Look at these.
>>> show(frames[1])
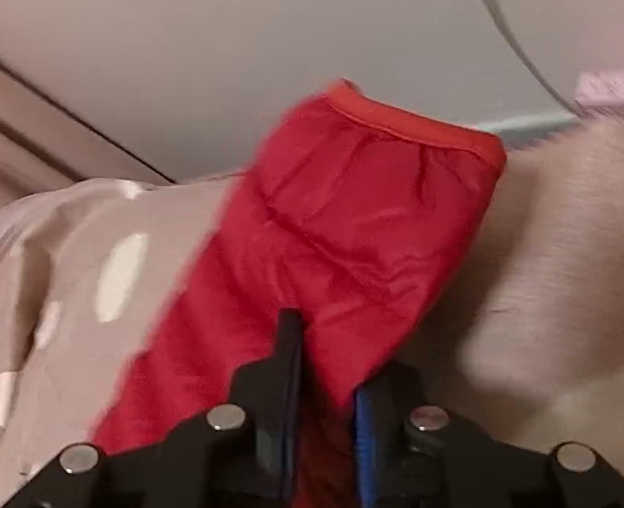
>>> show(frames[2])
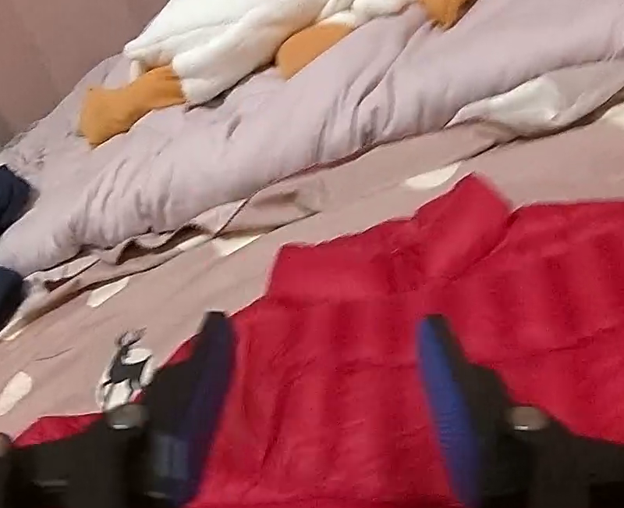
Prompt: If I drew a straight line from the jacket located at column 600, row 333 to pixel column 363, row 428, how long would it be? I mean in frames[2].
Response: roughly 5.2 inches

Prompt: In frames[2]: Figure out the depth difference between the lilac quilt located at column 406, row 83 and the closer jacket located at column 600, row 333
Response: 9.1 inches farther.

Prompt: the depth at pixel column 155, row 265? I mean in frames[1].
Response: Its depth is about 10.9 inches.

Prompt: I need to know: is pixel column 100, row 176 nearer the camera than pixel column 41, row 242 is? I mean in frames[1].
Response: Nope.

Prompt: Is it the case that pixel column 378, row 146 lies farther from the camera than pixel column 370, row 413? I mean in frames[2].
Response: Yep.

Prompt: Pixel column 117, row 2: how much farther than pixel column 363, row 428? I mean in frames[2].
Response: Approximately 34.8 inches.

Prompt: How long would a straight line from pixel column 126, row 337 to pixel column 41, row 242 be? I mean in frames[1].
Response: The distance is about 11.6 inches.

